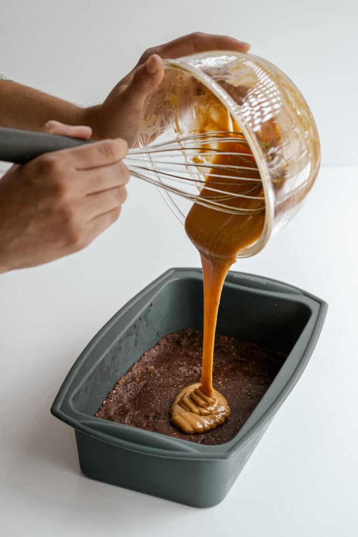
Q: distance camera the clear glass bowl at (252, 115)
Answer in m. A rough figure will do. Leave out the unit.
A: 0.70
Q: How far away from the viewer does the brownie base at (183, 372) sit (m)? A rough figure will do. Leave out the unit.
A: 0.93
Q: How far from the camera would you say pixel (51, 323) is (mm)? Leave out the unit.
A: 1013
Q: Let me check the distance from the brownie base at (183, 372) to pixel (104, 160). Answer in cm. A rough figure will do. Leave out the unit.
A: 31
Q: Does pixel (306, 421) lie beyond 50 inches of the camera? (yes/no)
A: no
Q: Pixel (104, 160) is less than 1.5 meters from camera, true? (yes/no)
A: yes
